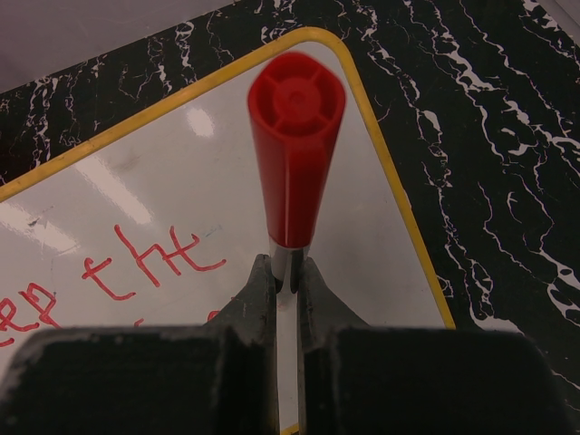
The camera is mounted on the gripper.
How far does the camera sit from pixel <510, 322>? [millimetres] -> 247 millimeters.
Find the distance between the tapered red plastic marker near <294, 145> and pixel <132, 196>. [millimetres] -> I'd say 142 millimeters.
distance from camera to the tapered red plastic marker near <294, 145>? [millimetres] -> I'd estimate 51 millimeters.
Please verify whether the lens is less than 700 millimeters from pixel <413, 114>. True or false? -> true
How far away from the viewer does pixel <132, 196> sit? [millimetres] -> Roughly 170 millimeters.
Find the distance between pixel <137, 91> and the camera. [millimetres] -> Roughly 441 millimeters.
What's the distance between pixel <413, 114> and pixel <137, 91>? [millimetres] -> Close to 332 millimeters.
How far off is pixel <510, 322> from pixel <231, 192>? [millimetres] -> I'd say 214 millimeters.
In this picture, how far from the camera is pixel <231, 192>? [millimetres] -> Maybe 176 millimeters.
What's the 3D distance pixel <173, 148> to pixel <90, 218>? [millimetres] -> That's roughly 54 millimeters.
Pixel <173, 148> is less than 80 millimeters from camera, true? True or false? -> false
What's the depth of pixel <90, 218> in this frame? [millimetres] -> Close to 171 millimeters.
